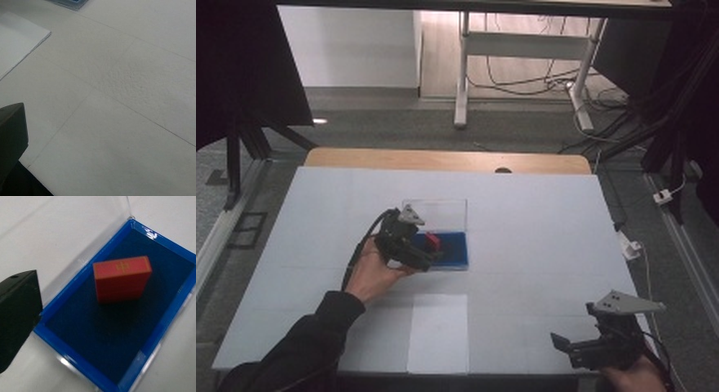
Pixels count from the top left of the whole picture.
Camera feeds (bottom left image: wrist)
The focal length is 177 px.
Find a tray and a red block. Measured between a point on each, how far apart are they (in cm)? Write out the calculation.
Tray: pixel (169, 316), depth ≈ 13.3 cm
Red block: pixel (122, 278), depth ≈ 10.5 cm
Offset across the image ≈ 4.5 cm
Depth offset = 13.3 - 10.5 = 2.8 cm
Distance = √(offset across the image² + depth offset²) = √(4.5² + 2.8²) = 5.3 cm
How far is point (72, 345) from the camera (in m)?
0.124
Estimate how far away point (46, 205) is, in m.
0.198
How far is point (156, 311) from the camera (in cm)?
13.5
